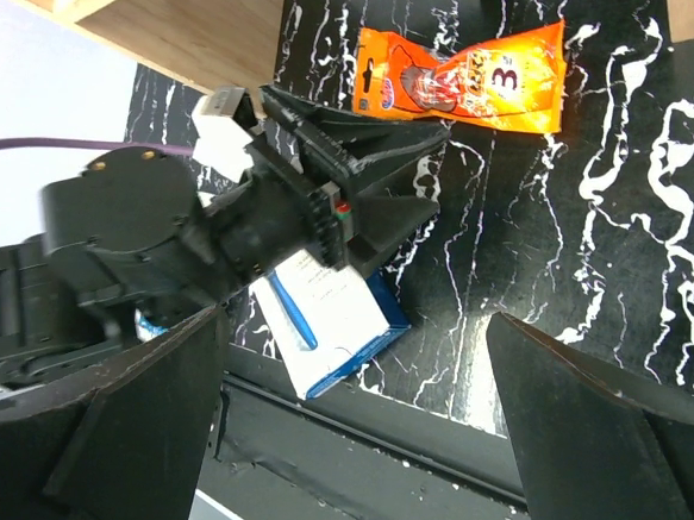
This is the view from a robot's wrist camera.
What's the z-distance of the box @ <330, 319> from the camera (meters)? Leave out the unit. 0.38
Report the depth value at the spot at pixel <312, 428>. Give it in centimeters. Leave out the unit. 42
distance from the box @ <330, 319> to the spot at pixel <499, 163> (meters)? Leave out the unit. 0.18
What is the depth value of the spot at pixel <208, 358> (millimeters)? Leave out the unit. 134
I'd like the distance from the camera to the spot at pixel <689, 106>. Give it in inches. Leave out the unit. 11
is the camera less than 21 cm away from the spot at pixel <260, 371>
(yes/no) No.
